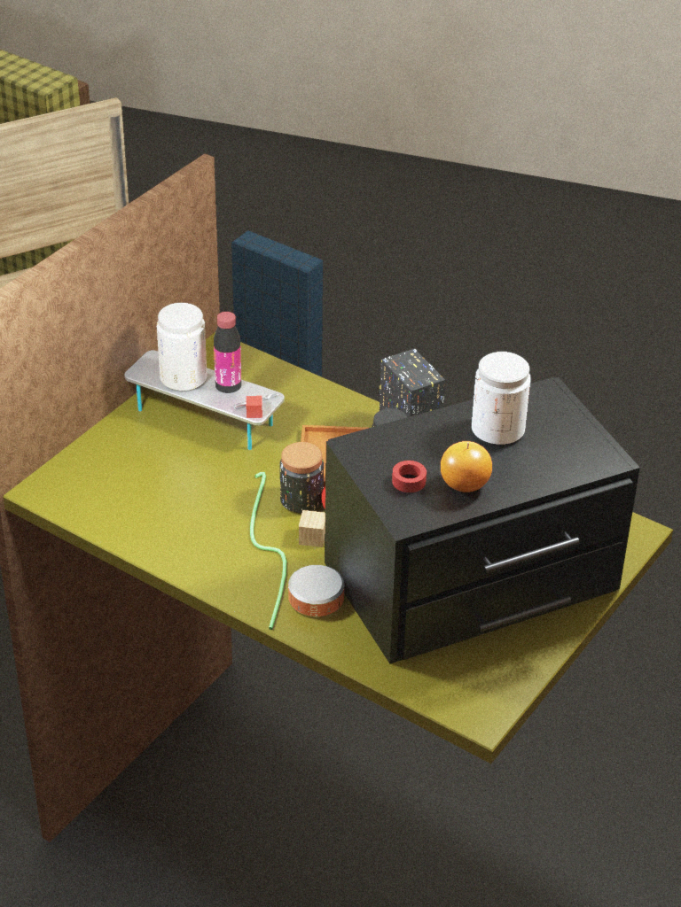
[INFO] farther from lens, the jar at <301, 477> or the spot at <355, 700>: The spot at <355, 700>
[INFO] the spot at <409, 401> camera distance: 2.79 metres
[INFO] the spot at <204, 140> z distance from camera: 5.48 metres
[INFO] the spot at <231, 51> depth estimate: 5.40 metres
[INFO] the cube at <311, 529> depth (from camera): 2.70 metres
